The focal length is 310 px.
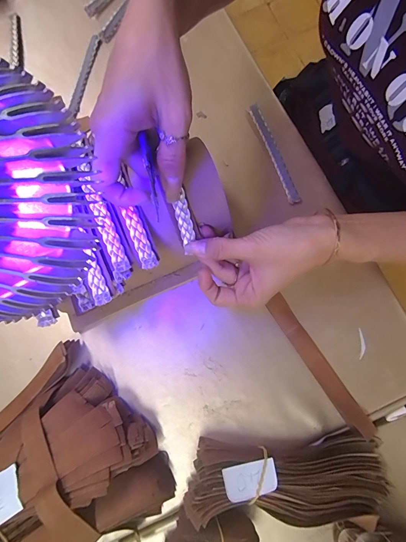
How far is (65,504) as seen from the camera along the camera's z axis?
0.249 metres

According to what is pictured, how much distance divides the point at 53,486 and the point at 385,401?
0.325 metres

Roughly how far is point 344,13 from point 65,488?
1.415 ft

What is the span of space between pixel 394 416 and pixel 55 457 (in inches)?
13.15

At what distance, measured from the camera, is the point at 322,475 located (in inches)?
11.35

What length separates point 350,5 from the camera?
224mm

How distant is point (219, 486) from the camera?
0.897 feet

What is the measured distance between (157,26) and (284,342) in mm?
296

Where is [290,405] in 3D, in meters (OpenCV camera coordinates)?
(0.092, 0.142, 0.325)

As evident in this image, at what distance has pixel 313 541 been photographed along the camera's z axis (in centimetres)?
30.3

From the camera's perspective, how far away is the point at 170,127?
21.4cm

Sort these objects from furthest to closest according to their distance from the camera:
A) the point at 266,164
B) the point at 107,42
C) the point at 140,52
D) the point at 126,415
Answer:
1. the point at 107,42
2. the point at 266,164
3. the point at 126,415
4. the point at 140,52

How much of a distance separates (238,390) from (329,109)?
0.346 metres

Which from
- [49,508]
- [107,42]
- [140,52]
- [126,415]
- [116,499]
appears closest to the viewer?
[140,52]

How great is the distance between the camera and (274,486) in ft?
0.912

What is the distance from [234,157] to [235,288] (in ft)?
0.604

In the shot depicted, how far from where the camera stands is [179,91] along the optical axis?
206mm

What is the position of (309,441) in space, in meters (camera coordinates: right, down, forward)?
(0.110, 0.176, 0.320)

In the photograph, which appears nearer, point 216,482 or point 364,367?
point 216,482

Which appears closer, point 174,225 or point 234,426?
point 174,225

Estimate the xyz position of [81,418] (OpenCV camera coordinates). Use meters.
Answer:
(-0.113, 0.137, 0.286)

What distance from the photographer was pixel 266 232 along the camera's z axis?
10.31 inches

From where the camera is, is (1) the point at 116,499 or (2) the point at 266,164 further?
(2) the point at 266,164
